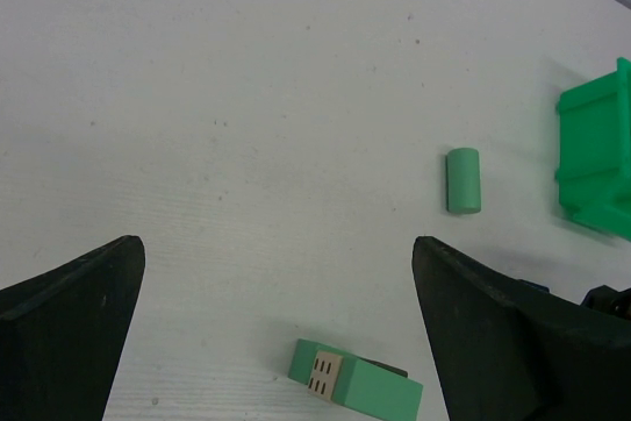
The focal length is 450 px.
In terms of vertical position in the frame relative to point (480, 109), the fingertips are further down.
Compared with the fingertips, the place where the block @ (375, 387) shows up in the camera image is lower.
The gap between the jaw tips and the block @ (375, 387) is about 17.6 centimetres.
